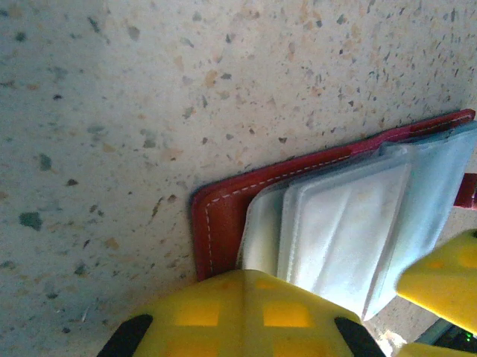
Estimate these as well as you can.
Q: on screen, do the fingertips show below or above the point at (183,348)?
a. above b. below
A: a. above
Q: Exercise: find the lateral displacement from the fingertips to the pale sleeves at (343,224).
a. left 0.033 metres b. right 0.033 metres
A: b. right 0.033 metres
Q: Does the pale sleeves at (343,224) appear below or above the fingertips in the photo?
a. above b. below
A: a. above
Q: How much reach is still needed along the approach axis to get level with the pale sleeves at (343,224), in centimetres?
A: 1.1 centimetres
